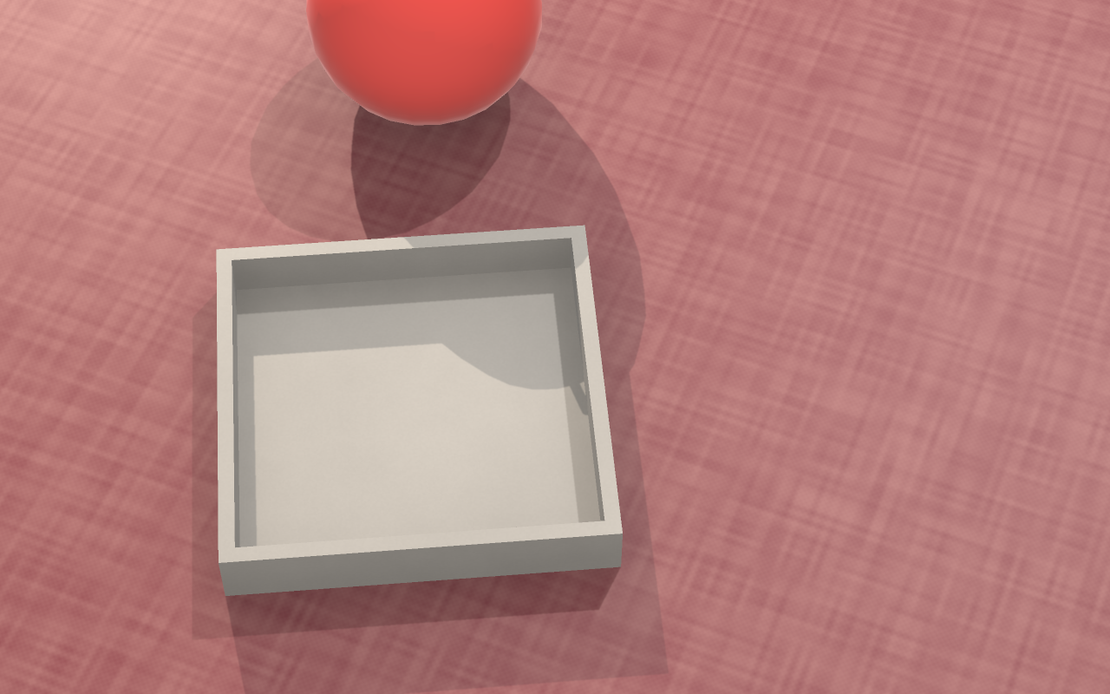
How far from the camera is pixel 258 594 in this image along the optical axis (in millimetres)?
615

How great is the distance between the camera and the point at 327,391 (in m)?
0.649

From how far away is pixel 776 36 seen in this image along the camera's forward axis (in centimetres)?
73.1

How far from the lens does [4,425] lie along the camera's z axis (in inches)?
25.40

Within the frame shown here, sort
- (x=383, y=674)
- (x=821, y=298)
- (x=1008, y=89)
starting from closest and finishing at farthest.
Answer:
(x=383, y=674) < (x=821, y=298) < (x=1008, y=89)

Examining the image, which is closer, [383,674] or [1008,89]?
[383,674]

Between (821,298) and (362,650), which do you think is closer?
(362,650)

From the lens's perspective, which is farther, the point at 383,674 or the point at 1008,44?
the point at 1008,44

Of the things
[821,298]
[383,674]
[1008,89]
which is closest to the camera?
[383,674]

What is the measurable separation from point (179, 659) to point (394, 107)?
173 millimetres

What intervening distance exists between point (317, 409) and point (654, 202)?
11.9cm

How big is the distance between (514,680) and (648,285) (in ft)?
0.427

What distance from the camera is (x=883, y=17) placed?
0.736 meters

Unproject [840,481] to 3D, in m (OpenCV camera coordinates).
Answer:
(0.076, 0.036, 0.636)

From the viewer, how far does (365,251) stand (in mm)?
660

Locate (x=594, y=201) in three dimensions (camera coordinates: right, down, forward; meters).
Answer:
(0.011, -0.042, 0.692)

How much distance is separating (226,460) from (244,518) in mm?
17

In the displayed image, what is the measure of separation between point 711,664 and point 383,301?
142 millimetres

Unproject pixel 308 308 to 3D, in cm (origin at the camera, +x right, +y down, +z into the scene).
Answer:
(-6.9, -1.1, 66.5)

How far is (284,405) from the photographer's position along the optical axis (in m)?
0.646

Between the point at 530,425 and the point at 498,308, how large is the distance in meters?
0.040

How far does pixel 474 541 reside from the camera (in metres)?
0.605

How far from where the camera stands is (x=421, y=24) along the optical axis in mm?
661
